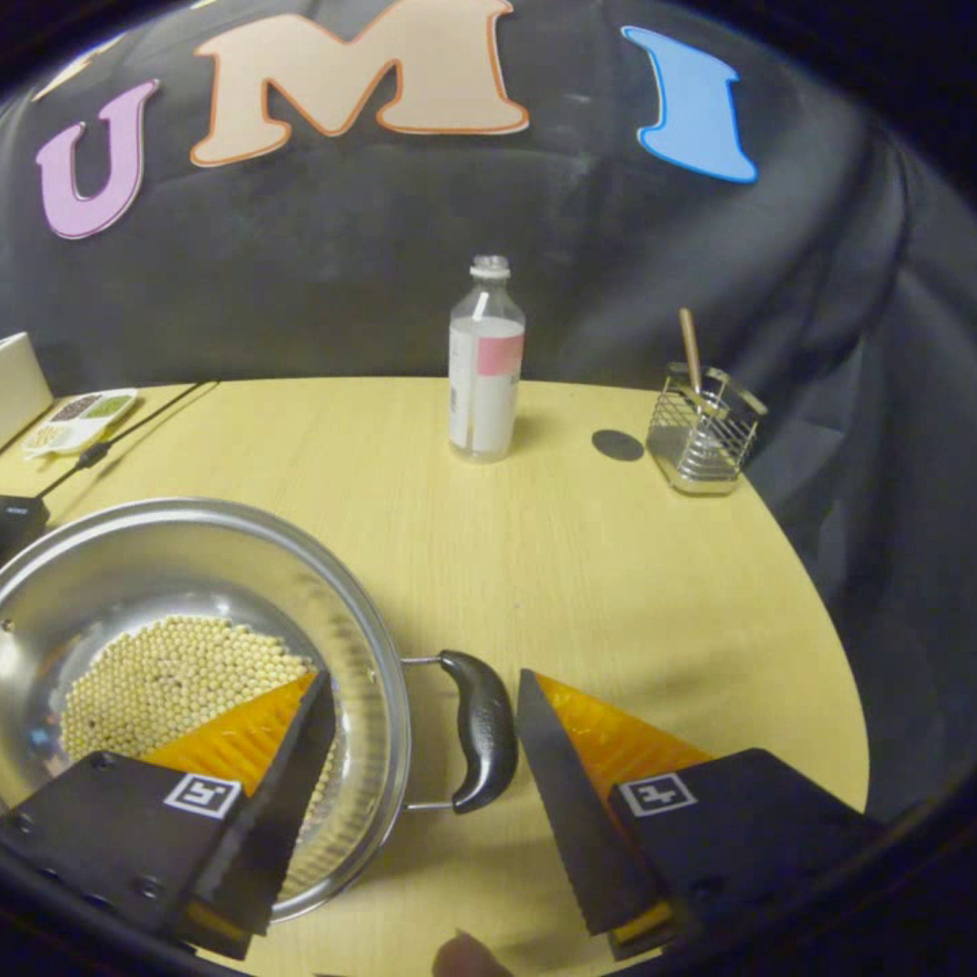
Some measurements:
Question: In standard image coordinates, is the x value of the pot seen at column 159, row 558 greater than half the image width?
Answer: no

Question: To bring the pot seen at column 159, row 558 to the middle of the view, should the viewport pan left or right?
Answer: left

